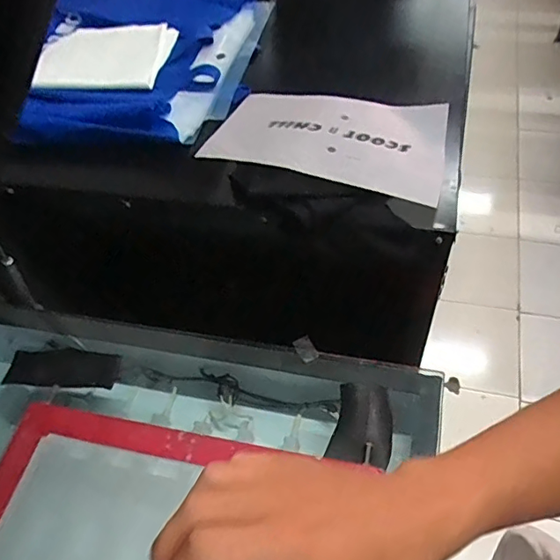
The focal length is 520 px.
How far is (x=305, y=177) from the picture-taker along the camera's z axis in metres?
0.64

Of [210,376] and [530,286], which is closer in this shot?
[210,376]

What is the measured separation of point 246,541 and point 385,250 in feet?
1.46

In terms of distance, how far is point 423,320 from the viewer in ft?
2.19

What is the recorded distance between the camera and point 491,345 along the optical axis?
1519mm

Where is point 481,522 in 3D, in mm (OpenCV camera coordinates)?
(114, 137, 289)

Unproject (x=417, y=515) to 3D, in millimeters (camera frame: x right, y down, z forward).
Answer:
(75, 127, 277)

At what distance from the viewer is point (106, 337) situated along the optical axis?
0.82 meters

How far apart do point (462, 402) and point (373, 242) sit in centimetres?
93.2

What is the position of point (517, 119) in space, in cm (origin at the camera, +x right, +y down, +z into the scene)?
(90.1, -60.9, 197.5)

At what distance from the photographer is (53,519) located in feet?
2.52

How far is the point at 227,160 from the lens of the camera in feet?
2.14

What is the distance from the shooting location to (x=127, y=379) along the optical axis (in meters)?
0.87

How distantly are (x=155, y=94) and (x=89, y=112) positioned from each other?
0.329ft

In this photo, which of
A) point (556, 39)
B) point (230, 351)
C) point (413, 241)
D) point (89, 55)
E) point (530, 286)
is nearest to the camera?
point (413, 241)

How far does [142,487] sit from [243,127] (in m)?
0.54

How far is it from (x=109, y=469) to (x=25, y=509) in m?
0.13

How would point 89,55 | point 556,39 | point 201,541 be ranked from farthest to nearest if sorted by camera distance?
1. point 556,39
2. point 89,55
3. point 201,541

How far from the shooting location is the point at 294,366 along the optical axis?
732 mm

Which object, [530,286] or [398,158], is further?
[530,286]

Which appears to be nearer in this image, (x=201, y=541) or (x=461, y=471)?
(x=201, y=541)

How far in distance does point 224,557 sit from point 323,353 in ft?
1.64

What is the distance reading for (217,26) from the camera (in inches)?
35.01
